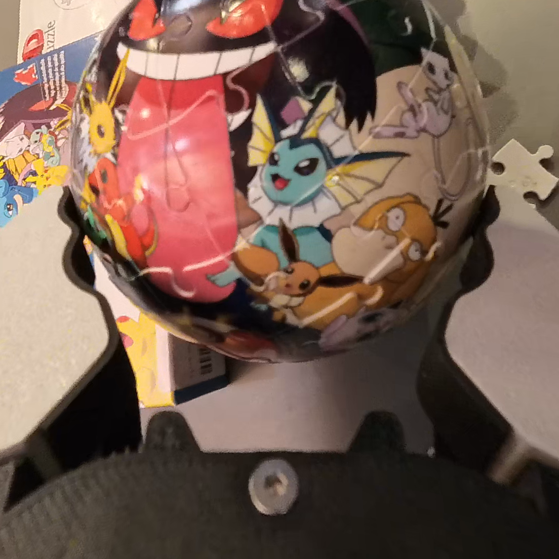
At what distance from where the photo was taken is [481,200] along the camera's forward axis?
4.23 inches

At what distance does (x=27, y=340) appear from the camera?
0.074 meters

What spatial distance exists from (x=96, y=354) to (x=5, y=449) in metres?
0.017

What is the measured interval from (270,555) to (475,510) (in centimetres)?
2.4

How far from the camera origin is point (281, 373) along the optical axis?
0.205 metres

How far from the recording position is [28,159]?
0.208 metres

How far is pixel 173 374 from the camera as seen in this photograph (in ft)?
0.564

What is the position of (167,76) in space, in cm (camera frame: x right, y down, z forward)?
(-2.3, -4.2, 7.7)

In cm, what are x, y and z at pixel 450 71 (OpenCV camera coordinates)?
(4.0, -4.9, 8.7)

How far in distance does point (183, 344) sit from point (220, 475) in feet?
0.426

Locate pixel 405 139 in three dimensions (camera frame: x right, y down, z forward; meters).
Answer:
(0.026, -0.030, 0.081)

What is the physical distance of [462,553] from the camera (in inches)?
1.98

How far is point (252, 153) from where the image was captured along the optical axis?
7.7 cm

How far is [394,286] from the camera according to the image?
0.309 feet

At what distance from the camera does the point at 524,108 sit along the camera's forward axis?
0.558ft
